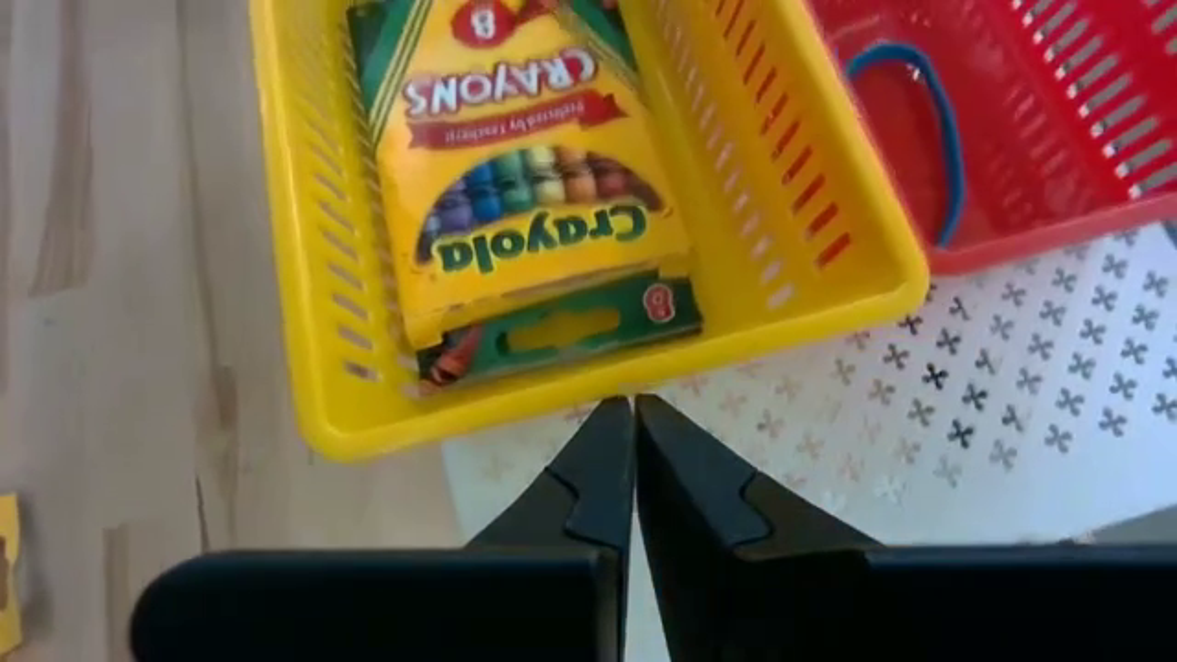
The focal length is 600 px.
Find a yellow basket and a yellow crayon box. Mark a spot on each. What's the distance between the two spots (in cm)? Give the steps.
Yellow basket: pixel (811, 269), depth ≈ 13.0 cm
Yellow crayon box: pixel (534, 212), depth ≈ 14.4 cm
Difference in the image plane ≈ 6.3 cm
Depth difference = 14.4 - 13.0 = 1.4 cm
Distance = √(difference in the image plane² + depth difference²) = √(6.3² + 1.4²) = 6.5 cm
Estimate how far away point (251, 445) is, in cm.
28.8
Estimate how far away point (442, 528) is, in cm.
27.8
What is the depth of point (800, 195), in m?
0.129
